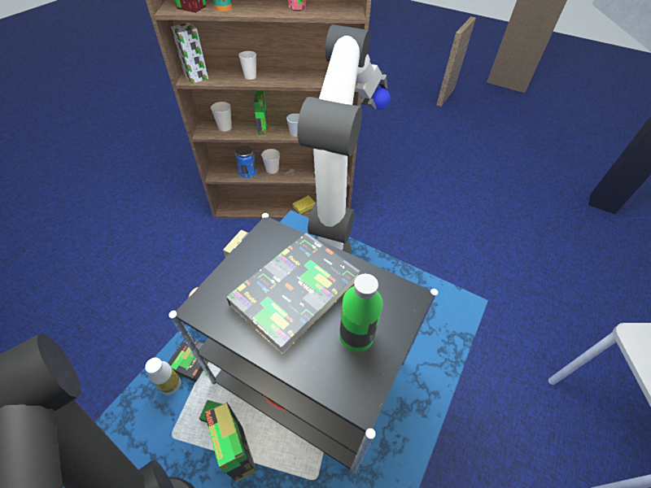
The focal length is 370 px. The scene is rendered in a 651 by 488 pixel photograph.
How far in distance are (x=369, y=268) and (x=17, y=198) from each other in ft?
7.773

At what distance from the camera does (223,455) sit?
607 millimetres

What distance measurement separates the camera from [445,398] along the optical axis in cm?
84.1

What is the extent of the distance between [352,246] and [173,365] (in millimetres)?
572

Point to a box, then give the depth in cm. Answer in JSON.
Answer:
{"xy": [229, 442], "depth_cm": 61.8}

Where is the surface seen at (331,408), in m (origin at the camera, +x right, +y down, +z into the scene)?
(0.009, 0.230, 0.521)

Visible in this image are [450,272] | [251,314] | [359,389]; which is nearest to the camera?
[359,389]

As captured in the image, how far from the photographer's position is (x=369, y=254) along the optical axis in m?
1.097

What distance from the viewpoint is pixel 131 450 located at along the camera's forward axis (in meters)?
0.764

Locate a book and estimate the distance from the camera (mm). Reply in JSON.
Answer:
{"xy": [293, 291], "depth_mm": 608}

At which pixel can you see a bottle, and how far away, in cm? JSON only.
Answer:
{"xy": [163, 376], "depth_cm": 77.3}

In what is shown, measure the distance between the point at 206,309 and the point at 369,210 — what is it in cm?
160.6

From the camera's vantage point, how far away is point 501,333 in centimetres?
165.9

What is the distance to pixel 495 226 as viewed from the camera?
2068 millimetres

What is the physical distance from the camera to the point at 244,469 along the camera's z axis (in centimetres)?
68.6

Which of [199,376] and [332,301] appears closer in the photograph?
[332,301]

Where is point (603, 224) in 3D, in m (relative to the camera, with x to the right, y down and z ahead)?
(1.560, -0.112, 2.095)

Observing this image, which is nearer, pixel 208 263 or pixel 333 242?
pixel 333 242

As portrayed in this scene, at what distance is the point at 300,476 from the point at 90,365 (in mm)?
1213

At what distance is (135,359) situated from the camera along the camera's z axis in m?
1.556
